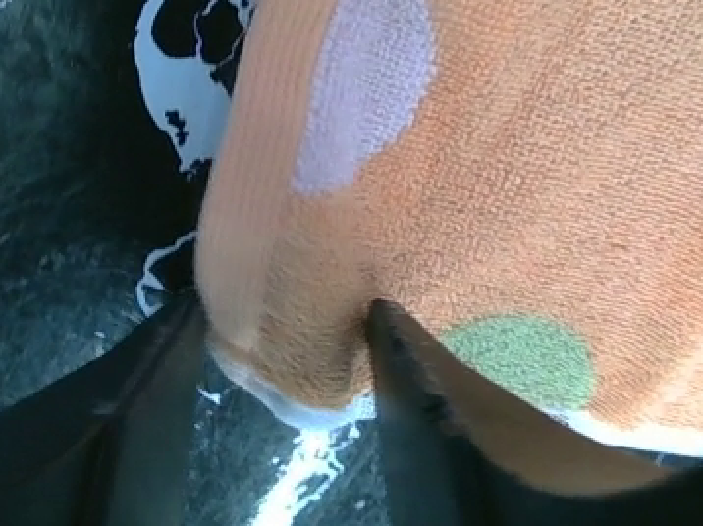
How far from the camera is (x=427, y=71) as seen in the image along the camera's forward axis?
5.01 inches

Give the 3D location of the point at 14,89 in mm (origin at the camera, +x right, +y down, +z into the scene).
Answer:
(-54, -28, 118)

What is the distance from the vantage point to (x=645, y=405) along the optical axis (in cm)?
18.4

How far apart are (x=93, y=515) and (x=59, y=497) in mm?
11

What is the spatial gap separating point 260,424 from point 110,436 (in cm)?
9.4

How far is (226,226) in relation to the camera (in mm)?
131

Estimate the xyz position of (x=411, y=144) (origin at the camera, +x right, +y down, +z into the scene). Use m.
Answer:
(0.010, -0.021, 0.134)

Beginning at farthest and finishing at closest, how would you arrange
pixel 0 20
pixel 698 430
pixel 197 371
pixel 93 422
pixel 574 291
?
pixel 698 430, pixel 574 291, pixel 197 371, pixel 0 20, pixel 93 422

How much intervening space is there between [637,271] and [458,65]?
0.212 feet

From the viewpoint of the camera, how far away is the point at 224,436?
0.172 m

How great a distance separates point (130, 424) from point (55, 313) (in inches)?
2.65

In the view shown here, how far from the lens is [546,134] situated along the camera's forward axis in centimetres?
14.0

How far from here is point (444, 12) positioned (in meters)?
0.122

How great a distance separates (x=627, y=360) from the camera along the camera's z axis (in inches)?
6.97

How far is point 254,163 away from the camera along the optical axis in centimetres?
12.6

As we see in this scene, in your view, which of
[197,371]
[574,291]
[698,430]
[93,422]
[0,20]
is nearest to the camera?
[93,422]

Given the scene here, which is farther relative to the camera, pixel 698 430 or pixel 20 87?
pixel 698 430

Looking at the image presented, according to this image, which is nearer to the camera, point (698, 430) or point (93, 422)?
point (93, 422)

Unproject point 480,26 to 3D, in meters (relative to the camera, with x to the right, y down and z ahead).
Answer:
(0.021, -0.039, 0.125)

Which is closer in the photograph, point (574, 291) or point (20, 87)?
point (20, 87)

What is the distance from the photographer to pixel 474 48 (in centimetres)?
12.7

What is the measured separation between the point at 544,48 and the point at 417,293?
5.2 cm

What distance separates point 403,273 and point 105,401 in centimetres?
7.2
